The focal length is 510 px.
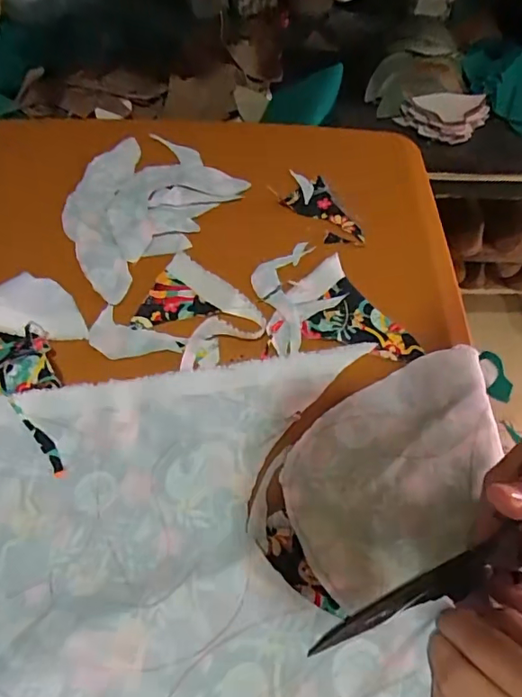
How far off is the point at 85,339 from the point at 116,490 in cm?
12.0

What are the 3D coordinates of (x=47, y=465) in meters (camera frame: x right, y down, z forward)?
(-0.136, 0.074, 0.327)

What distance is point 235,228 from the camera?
1.432 ft

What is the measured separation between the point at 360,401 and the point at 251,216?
19.2 centimetres

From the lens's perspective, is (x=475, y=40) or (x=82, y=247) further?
(x=475, y=40)

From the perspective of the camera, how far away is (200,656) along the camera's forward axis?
0.873 ft

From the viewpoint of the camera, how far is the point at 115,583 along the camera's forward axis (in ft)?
0.939

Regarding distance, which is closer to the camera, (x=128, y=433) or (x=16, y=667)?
(x=16, y=667)

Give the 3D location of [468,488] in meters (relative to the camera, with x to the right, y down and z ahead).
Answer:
(0.128, 0.087, 0.316)

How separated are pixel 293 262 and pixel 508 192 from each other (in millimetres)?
404

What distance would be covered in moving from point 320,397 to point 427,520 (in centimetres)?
10.0

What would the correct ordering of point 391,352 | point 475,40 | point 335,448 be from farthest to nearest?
point 475,40 > point 391,352 > point 335,448

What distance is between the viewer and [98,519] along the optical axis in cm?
30.9

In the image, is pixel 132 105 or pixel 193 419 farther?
pixel 132 105

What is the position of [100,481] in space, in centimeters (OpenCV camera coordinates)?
(-10.1, 8.3, 32.0)

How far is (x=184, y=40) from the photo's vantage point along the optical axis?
2.213 ft

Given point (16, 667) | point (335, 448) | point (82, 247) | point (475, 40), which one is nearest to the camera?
point (16, 667)

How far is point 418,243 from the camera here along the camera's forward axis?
2.429 ft

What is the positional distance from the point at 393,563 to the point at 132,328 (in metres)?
0.238

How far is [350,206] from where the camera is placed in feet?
2.158

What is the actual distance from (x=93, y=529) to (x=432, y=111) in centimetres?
59.2

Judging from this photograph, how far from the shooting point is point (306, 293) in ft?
1.307

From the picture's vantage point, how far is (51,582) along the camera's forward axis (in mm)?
292
